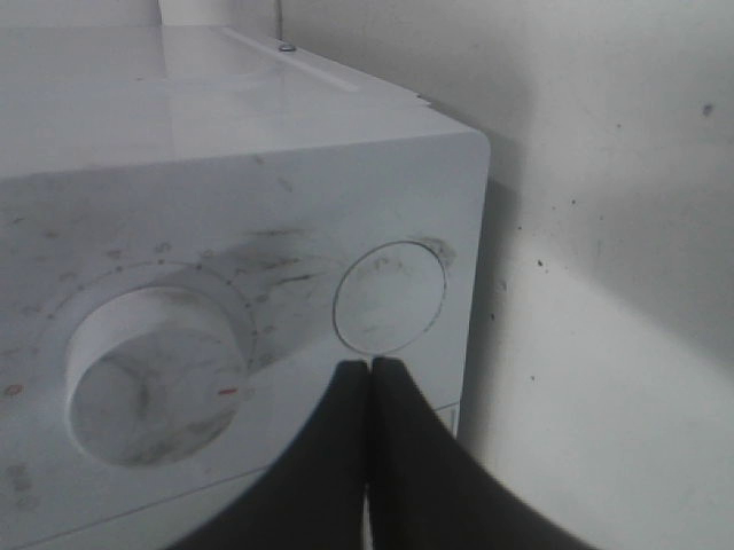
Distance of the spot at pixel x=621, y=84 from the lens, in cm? 13.5
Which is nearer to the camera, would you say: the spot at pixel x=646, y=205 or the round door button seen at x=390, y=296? spot at pixel x=646, y=205
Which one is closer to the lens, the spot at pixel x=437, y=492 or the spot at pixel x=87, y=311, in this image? spot at pixel x=437, y=492
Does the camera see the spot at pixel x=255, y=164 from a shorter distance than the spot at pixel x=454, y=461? no
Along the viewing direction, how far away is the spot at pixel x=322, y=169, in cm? 13.7
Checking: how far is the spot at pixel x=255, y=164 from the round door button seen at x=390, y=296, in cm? 5.5
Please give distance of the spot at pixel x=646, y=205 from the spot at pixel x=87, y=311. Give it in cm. 12.7
